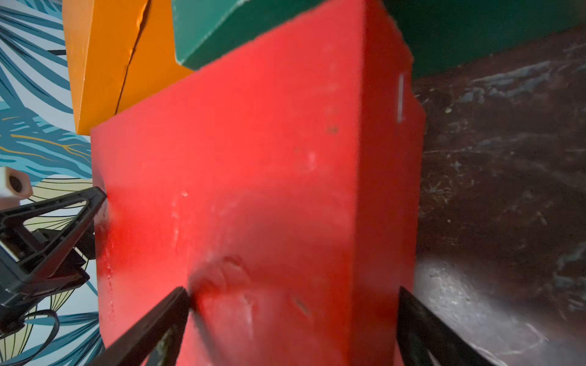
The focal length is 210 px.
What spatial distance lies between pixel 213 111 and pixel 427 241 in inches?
5.71

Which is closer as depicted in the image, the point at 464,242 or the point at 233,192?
the point at 233,192

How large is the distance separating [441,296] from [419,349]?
6.8cm

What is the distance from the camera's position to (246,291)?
0.249 ft

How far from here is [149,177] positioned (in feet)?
0.428

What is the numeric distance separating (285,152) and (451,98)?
12.2 cm

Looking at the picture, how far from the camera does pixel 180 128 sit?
0.101 meters

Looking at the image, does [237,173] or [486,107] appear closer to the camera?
[237,173]

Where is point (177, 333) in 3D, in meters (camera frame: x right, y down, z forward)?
(-0.047, 0.060, 0.086)

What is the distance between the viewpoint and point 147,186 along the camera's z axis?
133 millimetres

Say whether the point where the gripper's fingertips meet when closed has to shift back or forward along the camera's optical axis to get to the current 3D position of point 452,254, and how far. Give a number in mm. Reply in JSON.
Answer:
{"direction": "forward", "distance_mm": 30}

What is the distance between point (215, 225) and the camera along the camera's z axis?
3.40 inches

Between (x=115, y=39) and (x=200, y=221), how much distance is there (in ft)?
0.864

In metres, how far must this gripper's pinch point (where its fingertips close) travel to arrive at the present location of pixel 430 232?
0.100

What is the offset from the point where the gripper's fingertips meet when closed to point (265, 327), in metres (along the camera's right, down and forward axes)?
(-0.008, -0.003, -0.024)

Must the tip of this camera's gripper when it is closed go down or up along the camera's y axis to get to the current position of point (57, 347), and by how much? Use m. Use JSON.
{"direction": "down", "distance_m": 0.299}

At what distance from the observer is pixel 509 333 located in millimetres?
111

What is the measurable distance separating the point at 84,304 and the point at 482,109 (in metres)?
0.787

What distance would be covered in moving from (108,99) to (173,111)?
0.921 ft

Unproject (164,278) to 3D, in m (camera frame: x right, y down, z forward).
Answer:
(-0.073, 0.055, 0.121)

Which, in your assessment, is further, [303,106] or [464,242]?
[464,242]

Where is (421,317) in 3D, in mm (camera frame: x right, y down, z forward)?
(49, 47, 75)

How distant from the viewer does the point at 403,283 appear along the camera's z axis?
0.088m

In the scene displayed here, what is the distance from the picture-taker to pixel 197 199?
3.73 inches

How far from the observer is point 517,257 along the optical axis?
0.108 m

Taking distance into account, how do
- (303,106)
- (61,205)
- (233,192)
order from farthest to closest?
(61,205)
(233,192)
(303,106)

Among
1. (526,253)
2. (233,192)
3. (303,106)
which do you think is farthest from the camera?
(526,253)
